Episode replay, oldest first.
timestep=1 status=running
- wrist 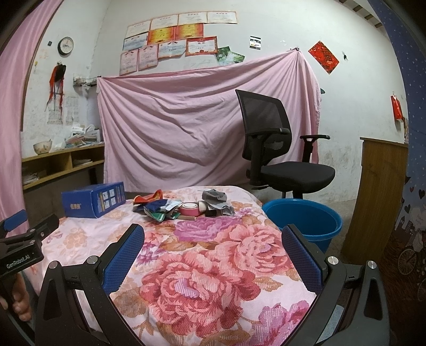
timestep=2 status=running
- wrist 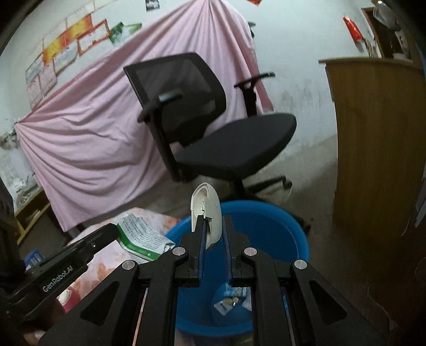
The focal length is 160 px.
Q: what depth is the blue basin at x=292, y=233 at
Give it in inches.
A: 9.2 in
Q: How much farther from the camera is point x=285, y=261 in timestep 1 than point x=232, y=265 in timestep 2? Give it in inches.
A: 4.8 in
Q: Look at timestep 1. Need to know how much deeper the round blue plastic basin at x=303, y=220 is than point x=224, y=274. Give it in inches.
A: 13.7 in
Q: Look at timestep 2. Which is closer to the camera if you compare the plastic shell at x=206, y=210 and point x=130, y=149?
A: the plastic shell at x=206, y=210
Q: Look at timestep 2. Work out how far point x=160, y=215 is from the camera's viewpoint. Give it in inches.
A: 15.8 in
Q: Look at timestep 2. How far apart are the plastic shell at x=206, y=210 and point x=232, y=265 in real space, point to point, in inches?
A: 2.0 in
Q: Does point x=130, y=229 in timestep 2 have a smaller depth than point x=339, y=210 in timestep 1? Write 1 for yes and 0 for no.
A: 1
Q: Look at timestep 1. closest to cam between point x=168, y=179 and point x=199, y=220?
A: point x=199, y=220
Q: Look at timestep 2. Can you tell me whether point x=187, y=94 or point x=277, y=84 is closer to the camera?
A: point x=187, y=94
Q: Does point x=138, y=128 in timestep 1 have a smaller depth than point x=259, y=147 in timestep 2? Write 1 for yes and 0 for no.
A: 0
